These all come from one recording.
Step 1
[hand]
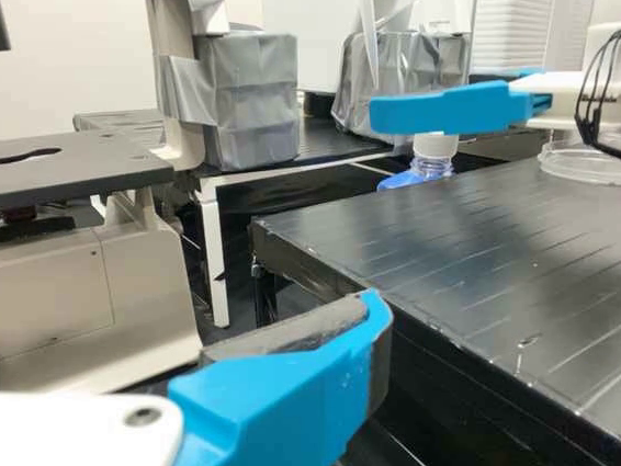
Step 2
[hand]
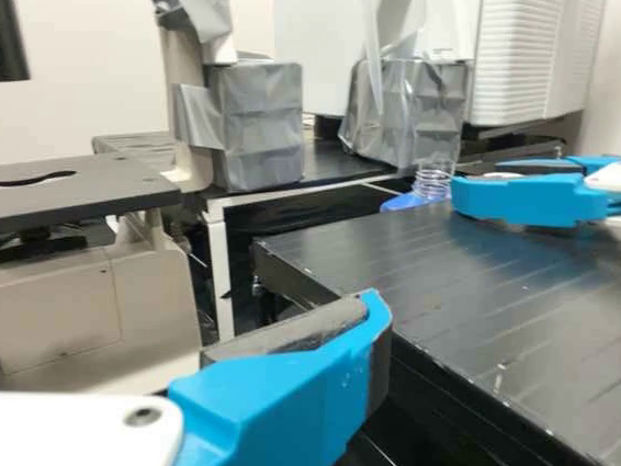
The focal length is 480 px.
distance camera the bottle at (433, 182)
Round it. approximately 42 cm
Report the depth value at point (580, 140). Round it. approximately 74 cm
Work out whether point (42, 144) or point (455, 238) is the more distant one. point (42, 144)
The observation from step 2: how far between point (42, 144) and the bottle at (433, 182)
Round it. approximately 75 cm
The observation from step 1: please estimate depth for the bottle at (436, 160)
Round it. approximately 41 cm
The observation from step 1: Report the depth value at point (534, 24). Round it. approximately 54 cm
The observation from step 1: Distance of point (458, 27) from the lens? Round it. approximately 49 cm
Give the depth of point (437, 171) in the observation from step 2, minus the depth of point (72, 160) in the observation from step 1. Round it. 6 cm
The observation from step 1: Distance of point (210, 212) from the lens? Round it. approximately 42 cm
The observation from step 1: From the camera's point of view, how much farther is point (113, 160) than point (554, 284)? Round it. approximately 13 cm
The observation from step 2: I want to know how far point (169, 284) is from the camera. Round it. approximately 40 cm
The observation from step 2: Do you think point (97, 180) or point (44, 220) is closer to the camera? point (44, 220)
